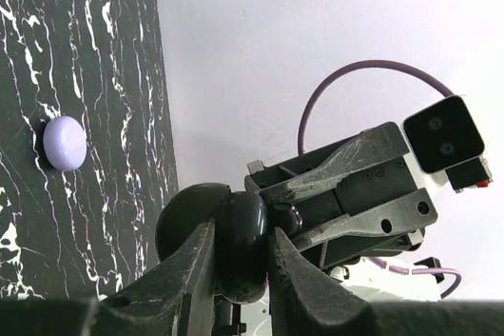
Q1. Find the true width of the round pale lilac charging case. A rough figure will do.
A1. roughly 0.04 m

